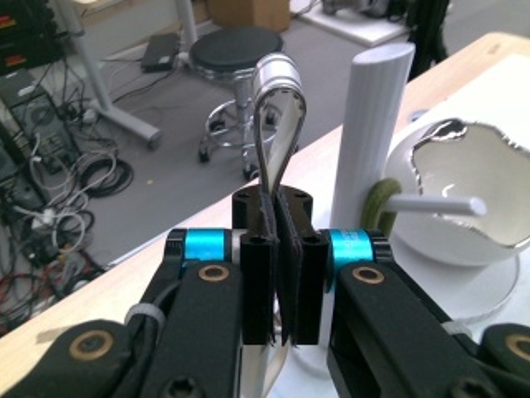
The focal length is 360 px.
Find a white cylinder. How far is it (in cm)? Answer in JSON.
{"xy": [381, 63], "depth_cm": 12.2}
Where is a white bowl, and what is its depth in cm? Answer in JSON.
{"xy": [456, 160], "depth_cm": 34.9}
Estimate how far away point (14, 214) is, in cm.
132.7
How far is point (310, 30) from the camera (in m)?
2.285
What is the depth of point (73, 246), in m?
1.257
